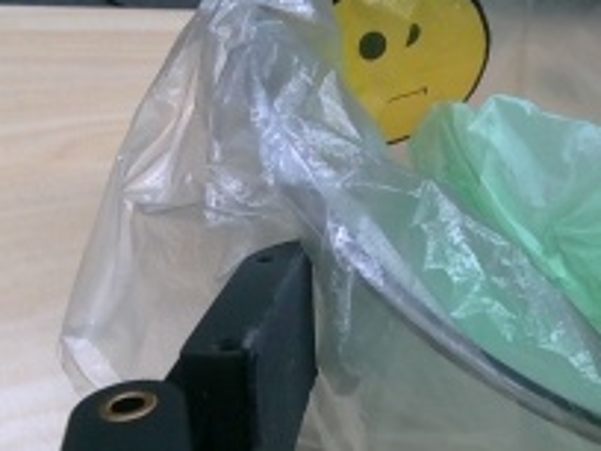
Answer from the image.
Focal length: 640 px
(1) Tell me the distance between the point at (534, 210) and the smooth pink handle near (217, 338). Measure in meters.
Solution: smooth pink handle not found
(2) Report the depth value at the crumpled green bag near (555, 187). Measure in meters.
Solution: approx. 0.188m
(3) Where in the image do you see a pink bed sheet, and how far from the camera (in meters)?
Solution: not in this picture
